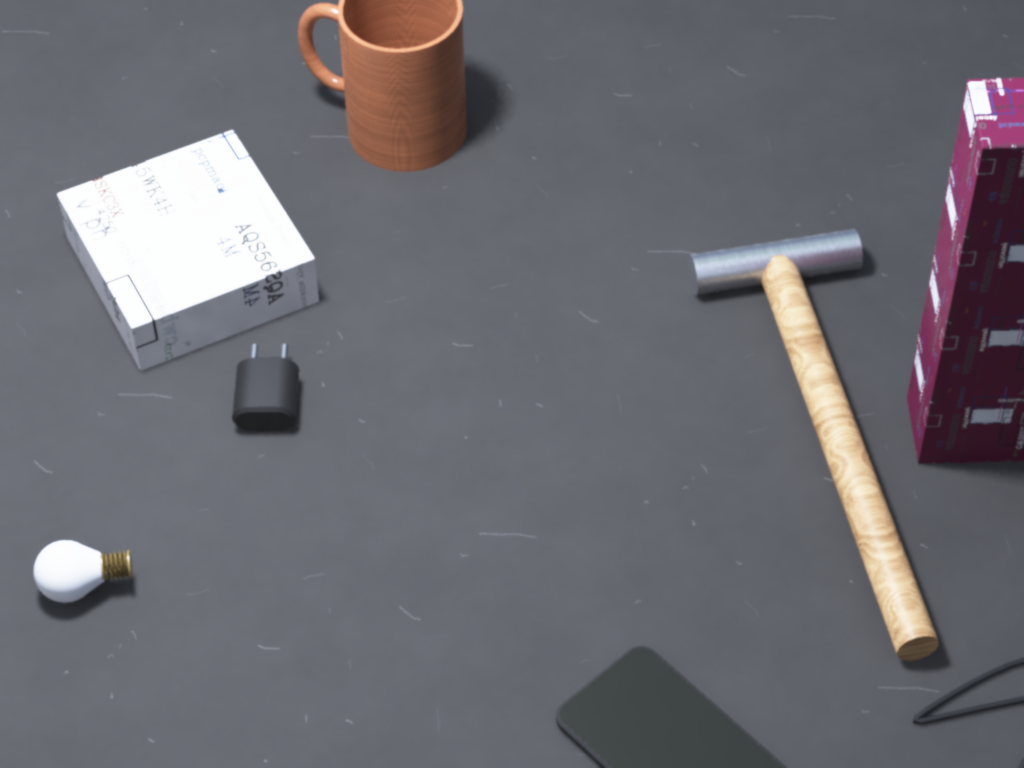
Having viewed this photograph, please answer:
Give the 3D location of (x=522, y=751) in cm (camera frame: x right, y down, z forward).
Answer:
(0.6, 20.6, 132.3)

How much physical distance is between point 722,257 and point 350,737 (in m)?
0.408

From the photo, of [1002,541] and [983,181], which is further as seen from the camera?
[1002,541]

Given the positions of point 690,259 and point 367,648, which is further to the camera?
point 690,259

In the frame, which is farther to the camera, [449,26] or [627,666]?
[449,26]

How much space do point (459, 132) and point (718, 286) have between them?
0.721 ft

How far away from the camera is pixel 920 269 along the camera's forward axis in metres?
1.549

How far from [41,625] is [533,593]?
288 mm

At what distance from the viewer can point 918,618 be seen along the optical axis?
4.417 feet

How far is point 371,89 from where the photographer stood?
5.108ft

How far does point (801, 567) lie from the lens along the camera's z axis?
140.0cm

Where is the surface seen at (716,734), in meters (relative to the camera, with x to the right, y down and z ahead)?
(0.114, 0.196, 1.319)

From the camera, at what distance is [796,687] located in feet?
4.422

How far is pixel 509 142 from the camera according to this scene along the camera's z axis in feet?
5.337

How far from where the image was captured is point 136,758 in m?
1.322

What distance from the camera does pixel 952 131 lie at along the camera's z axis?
1.630 metres

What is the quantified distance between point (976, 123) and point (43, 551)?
22.92 inches
